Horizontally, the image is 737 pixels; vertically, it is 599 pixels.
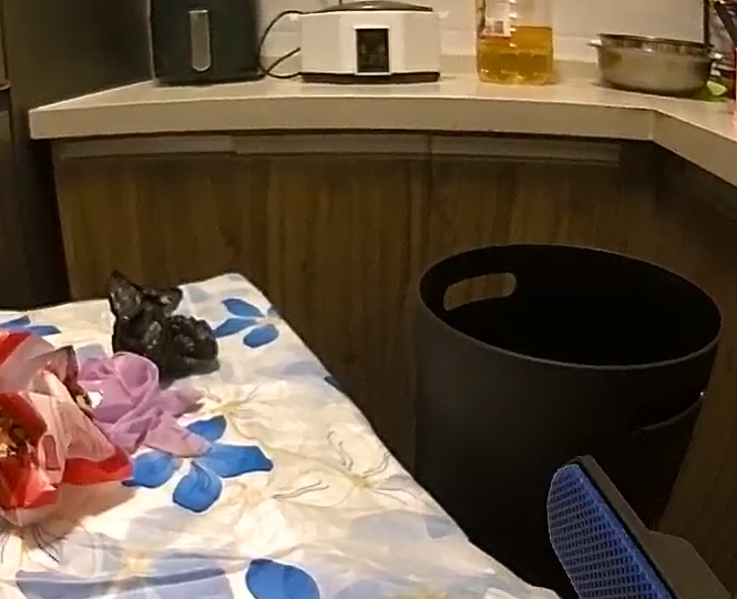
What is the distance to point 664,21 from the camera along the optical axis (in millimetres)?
1370

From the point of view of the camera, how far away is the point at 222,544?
1.072 feet

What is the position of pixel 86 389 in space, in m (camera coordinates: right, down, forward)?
(-0.171, 0.057, 0.387)

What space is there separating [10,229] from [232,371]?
2.097 ft

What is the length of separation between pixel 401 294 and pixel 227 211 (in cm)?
30.2

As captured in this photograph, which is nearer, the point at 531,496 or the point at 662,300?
the point at 531,496

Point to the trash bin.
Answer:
(564,378)

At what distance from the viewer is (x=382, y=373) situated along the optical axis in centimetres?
111.9

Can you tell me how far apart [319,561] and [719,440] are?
59.4 centimetres

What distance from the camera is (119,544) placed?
315 millimetres

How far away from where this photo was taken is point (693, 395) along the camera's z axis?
396 mm

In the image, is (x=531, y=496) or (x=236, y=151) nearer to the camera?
(x=531, y=496)

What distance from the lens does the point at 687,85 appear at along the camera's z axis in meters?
1.19

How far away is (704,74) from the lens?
3.911ft

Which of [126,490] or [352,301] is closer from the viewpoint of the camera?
[126,490]

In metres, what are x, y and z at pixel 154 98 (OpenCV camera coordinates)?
(-0.345, -0.332, 1.033)

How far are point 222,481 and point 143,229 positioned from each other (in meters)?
0.76

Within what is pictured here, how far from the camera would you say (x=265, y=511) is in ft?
1.16
